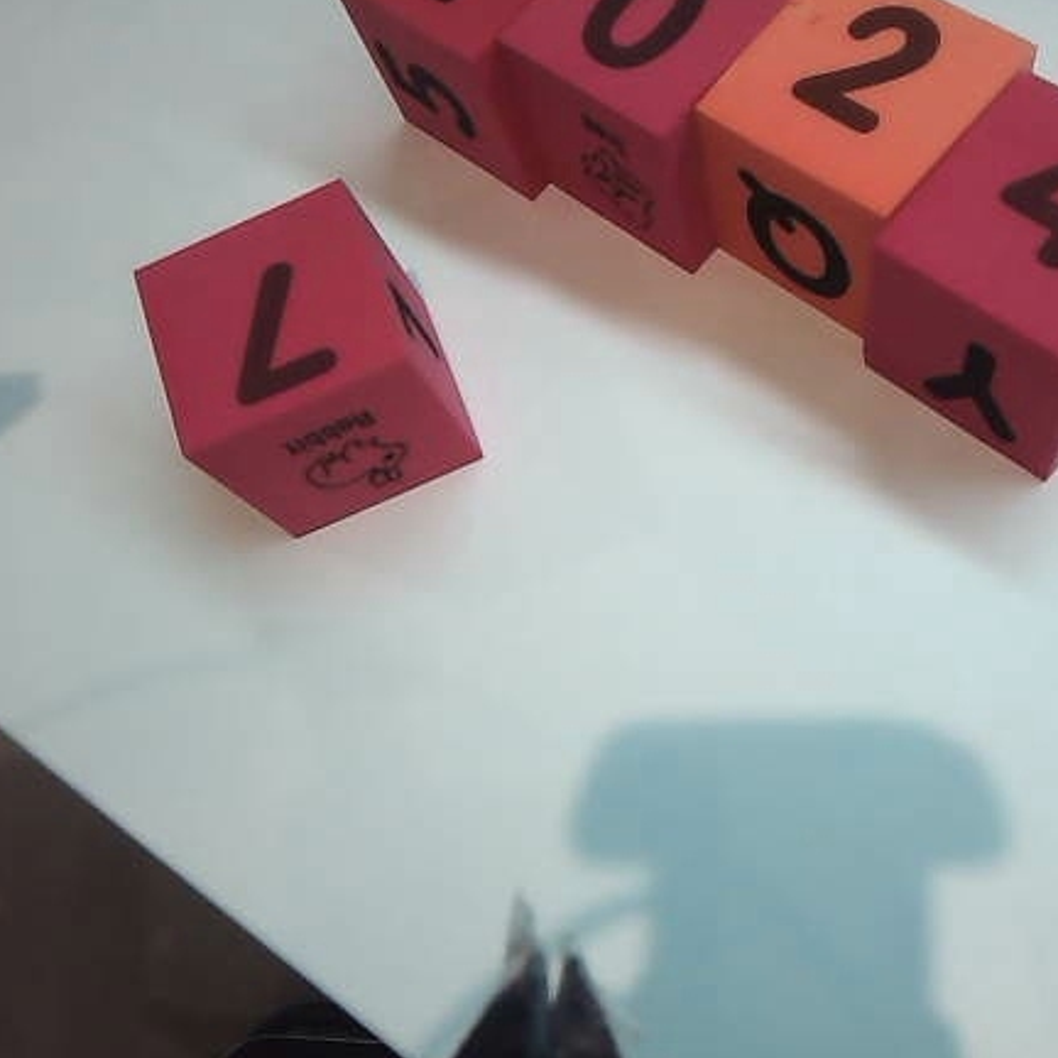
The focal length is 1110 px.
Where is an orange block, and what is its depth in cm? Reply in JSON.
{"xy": [860, 86], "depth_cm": 23.1}
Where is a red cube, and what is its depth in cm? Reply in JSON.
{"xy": [615, 50], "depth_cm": 24.5}
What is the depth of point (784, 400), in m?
0.266
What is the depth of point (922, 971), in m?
0.219
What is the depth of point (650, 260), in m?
0.285
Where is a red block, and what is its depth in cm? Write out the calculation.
Position in the image: (304, 371)
Edge pixels: (237, 226), (361, 509)
Size in the image = sqrt((361 - 237)**2 + (509 - 226)**2) = 309 px
Actual size ~ 6.8 cm
Depth = focal length * actual size / size in the image = 1110 * 6.8 / 309 = 24.4 cm
